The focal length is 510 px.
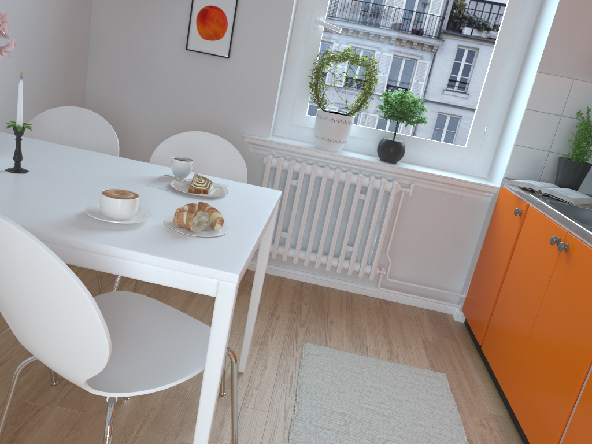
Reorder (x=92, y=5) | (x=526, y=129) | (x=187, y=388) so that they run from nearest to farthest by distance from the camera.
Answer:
(x=187, y=388)
(x=526, y=129)
(x=92, y=5)

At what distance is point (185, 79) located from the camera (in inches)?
113

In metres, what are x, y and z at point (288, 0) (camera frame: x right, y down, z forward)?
(0.04, -1.14, 2.70)

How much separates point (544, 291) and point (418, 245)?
995 millimetres

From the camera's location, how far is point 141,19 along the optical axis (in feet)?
9.24

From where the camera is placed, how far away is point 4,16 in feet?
4.83

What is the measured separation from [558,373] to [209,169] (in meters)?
1.56

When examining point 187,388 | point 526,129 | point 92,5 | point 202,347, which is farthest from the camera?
point 92,5

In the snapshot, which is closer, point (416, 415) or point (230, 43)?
point (416, 415)

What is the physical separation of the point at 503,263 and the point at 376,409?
3.27ft

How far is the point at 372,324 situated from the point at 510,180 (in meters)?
1.00

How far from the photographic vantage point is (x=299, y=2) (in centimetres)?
287

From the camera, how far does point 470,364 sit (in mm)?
2505

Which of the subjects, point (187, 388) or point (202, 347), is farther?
point (187, 388)

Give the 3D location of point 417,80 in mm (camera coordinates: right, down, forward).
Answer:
(771, -769, 2894)

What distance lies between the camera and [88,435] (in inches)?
63.5

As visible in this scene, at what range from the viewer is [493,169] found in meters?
2.92

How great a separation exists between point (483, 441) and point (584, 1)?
209 cm

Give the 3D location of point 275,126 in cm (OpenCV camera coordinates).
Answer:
(-3, -54, 307)

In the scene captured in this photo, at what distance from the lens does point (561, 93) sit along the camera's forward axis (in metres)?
2.59

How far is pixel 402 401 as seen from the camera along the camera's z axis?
2093 mm

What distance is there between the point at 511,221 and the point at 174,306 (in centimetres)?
170

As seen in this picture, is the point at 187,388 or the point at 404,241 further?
the point at 404,241
